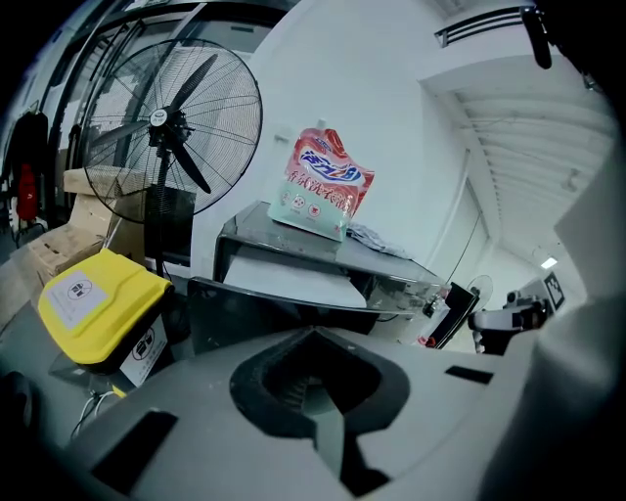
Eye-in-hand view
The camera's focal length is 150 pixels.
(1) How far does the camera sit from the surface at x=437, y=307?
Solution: 30.0 cm
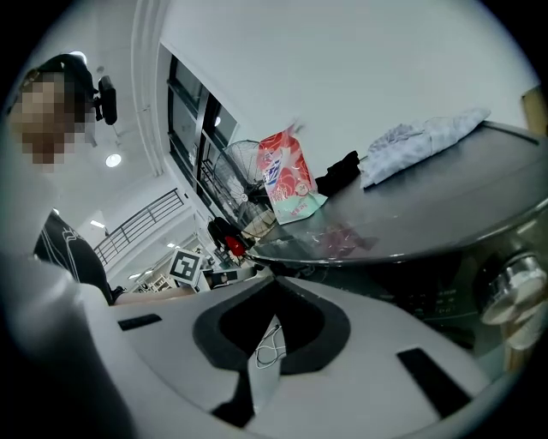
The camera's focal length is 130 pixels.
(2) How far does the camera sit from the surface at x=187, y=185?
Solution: 375.8 cm
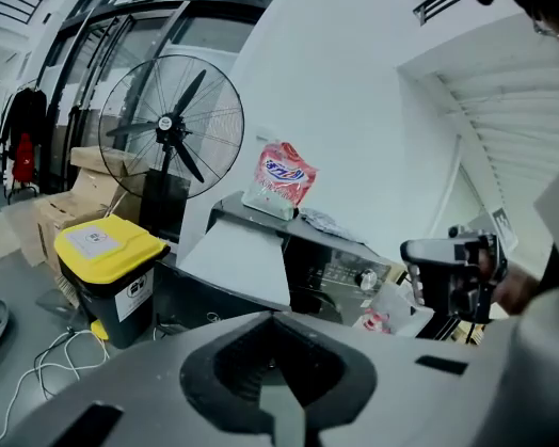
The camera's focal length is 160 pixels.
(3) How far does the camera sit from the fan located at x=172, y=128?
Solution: 63.0 cm
